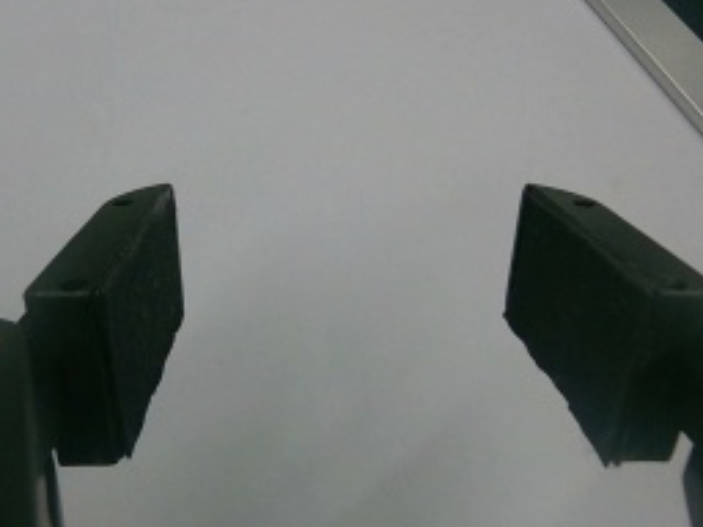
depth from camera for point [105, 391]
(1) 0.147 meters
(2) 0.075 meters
2
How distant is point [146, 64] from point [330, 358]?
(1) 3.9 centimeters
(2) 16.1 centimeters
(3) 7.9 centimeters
2
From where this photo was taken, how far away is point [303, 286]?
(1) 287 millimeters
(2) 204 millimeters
2
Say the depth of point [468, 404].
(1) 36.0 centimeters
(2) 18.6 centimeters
2
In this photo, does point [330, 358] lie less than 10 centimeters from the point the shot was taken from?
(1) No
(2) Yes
1
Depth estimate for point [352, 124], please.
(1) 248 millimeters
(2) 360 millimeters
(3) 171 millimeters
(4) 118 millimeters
1
